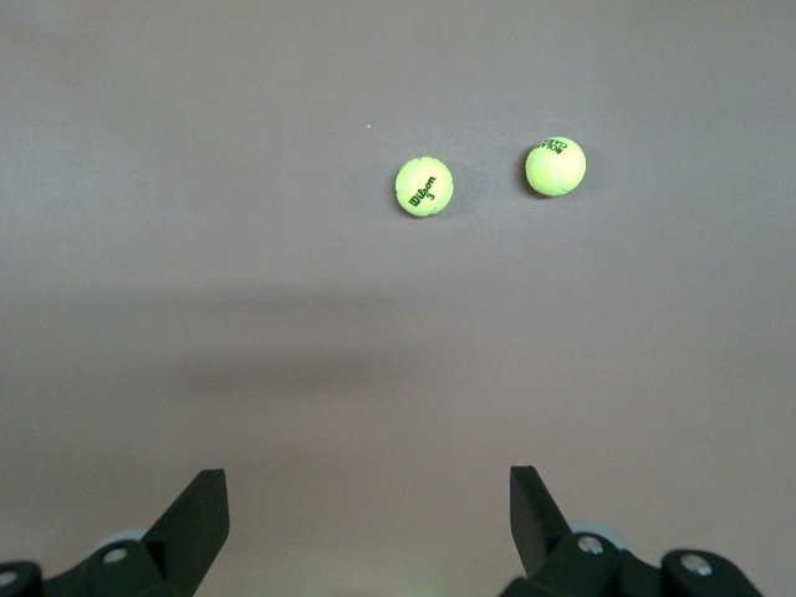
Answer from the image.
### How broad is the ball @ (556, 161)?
Around 2.6 inches across.

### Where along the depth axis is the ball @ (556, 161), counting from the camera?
Close to 21.2 inches.

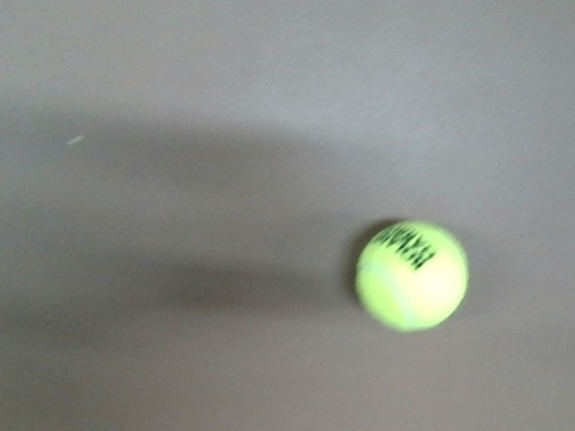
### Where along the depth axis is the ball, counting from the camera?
Close to 12.5 inches.

